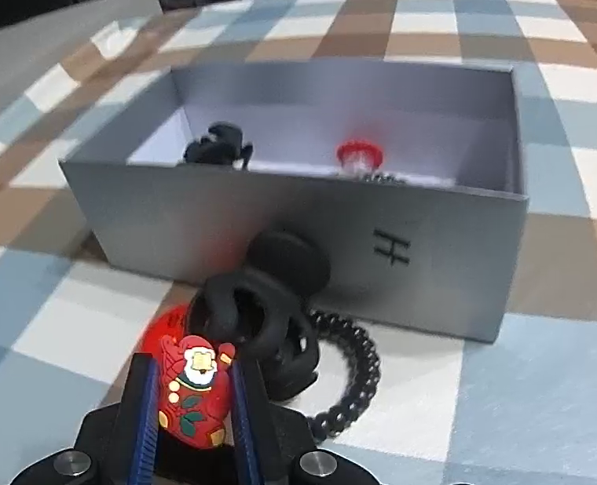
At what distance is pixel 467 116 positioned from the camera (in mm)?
210

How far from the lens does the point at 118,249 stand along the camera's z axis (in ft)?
0.693

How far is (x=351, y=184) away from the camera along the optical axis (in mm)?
144

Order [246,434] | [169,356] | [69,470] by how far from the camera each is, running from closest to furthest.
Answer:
[69,470] < [246,434] < [169,356]

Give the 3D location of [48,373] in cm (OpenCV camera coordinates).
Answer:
(-10.4, 5.7, 18.0)

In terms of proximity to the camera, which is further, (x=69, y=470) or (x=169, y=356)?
(x=169, y=356)

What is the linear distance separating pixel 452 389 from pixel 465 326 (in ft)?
0.076

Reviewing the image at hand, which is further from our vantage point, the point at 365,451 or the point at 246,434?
the point at 365,451

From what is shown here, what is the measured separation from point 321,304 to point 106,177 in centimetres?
9.8

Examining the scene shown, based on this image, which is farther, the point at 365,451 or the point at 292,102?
the point at 292,102

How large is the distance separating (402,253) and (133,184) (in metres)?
0.103

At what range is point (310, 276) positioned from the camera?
0.165m

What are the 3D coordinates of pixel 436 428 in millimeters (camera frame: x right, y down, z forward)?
(47, 59, 145)

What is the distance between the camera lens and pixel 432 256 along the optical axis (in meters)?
0.150

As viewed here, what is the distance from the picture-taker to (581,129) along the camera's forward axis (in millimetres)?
258

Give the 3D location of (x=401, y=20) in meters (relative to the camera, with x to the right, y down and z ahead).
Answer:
(0.109, -0.214, 0.435)

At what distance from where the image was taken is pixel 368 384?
15.5 cm

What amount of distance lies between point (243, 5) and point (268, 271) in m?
0.516

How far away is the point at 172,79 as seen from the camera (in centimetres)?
25.0

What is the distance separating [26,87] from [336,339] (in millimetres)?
423

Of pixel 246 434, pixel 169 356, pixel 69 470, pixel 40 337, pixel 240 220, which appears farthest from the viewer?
pixel 40 337

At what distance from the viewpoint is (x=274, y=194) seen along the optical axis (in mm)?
156

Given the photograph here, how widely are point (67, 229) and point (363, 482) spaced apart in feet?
0.783
